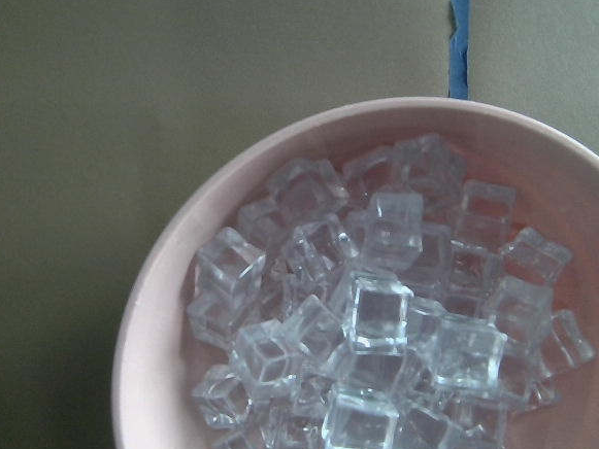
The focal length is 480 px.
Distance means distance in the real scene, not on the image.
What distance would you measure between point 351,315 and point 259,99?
13.0 cm

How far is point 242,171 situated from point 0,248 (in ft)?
0.551

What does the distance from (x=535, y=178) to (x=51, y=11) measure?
243 millimetres

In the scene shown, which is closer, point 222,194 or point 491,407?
point 222,194

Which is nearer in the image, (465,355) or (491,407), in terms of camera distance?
(465,355)

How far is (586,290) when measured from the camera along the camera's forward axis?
204 mm

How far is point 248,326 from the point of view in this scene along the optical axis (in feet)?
0.663

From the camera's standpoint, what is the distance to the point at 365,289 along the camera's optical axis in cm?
16.8

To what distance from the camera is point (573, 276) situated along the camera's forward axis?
0.206 meters

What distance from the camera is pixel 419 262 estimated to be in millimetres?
203

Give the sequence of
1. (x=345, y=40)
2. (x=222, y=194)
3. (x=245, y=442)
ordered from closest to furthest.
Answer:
(x=222, y=194) → (x=245, y=442) → (x=345, y=40)

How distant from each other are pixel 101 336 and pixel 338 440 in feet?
0.466

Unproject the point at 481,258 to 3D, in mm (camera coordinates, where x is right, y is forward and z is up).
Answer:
(79, 206, -15)

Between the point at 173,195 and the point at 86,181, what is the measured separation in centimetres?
4.5

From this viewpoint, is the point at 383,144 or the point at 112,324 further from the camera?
the point at 112,324

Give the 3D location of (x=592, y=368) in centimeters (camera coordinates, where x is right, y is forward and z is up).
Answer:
(12.7, 20.5, -6.2)

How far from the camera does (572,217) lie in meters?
0.188

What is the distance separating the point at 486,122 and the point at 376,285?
6.7 cm

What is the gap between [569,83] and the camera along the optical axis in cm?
25.2

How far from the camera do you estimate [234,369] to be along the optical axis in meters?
0.204

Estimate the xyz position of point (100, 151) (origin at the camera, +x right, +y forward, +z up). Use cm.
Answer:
(-10.3, 24.8, 3.8)

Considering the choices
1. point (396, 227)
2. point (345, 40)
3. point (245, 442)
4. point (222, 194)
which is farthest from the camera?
point (345, 40)

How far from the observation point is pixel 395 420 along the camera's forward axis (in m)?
0.185
